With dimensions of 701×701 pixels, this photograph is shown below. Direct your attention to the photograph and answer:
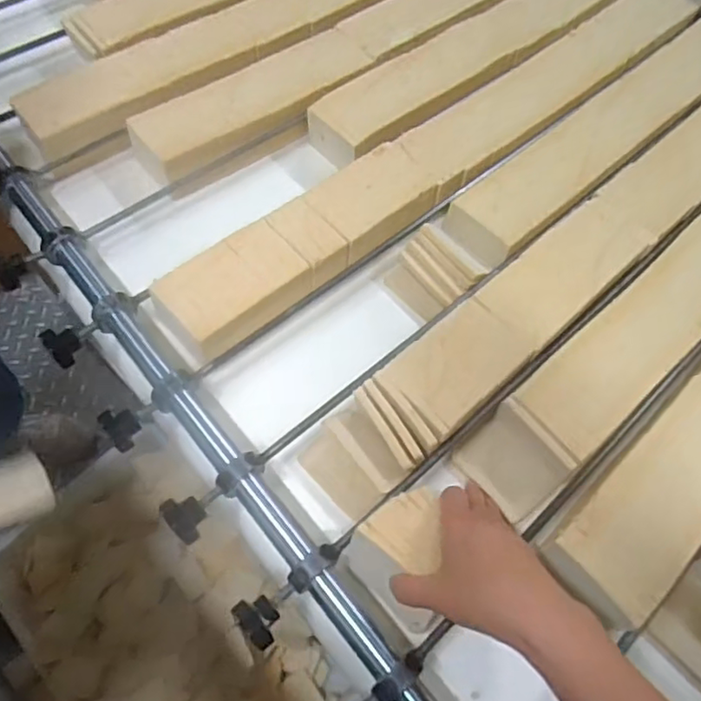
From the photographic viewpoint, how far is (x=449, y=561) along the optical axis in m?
0.409

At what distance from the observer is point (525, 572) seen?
0.387 m

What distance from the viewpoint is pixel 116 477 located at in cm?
130.6

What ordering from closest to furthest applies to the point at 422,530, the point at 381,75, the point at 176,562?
the point at 422,530
the point at 381,75
the point at 176,562

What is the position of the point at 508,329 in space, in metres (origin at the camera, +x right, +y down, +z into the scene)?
(0.138, -0.019, 0.549)

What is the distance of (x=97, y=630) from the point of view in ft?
3.688

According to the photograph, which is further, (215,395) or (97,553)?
(97,553)

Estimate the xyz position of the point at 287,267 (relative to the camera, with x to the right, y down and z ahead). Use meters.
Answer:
(-0.057, -0.075, 0.564)

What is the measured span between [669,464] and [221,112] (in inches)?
21.42

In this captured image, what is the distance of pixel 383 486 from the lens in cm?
50.3

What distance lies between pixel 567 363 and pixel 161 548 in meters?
0.958

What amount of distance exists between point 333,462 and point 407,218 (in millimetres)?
262

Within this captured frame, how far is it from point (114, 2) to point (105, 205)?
0.273m

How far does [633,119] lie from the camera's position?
68.8 cm

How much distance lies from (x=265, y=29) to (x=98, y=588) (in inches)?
38.91

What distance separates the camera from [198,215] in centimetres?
68.2

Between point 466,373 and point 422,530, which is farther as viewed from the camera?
point 466,373

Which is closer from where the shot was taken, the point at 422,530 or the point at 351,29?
the point at 422,530

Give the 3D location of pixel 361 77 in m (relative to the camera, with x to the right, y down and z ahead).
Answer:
(0.012, -0.308, 0.696)

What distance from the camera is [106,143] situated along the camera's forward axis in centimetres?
68.7

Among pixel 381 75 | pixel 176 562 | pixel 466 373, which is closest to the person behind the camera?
pixel 466 373

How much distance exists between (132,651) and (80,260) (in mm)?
828

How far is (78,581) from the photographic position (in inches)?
46.12
